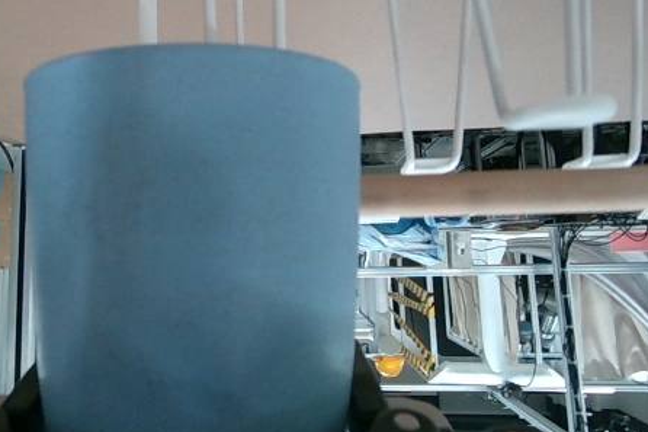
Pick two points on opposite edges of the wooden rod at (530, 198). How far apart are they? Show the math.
True size ≈ 1.3 cm
Edges: (530, 171), (531, 215)
Size in the image = √((531 - 530)² + (215 - 171)²) = 44 px
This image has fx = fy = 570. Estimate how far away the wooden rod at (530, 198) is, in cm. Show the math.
Depth = focal length · true size / size in the image = 570 · 1.3 / 44 = 16.8 cm
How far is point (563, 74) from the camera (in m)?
0.593
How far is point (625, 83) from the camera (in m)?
0.623
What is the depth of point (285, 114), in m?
0.103
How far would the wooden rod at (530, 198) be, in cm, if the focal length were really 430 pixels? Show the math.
Depth = focal length · true size / size in the image = 430 · 1.3 / 44 = 12.7 cm
